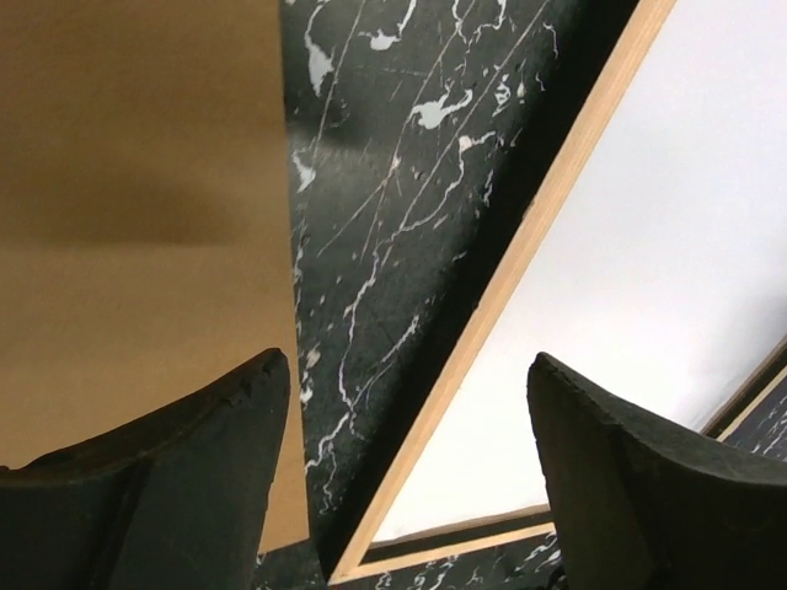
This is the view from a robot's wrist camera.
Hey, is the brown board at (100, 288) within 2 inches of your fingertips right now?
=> Nope.
